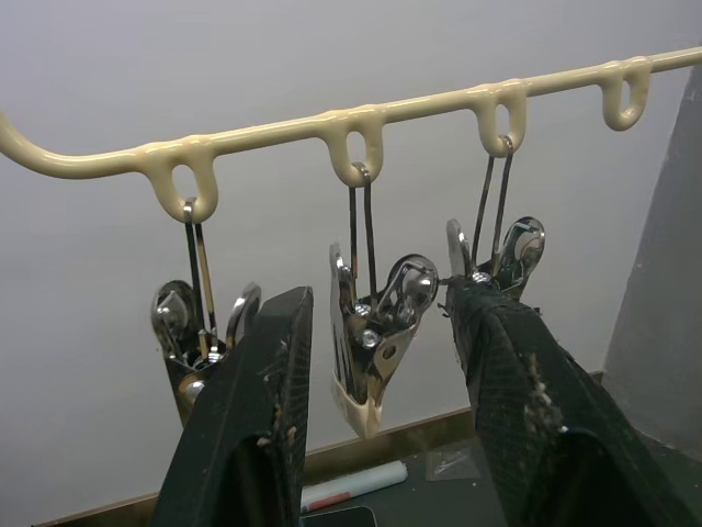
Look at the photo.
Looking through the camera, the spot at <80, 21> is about 54.3 cm away.
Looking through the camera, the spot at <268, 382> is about 6.6 cm away.
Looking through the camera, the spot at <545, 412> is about 6.1 cm away.
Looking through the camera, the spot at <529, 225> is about 13.5 cm away.
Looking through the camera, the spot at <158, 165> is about 13.0 cm away.
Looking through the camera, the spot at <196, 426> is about 6.2 cm away.
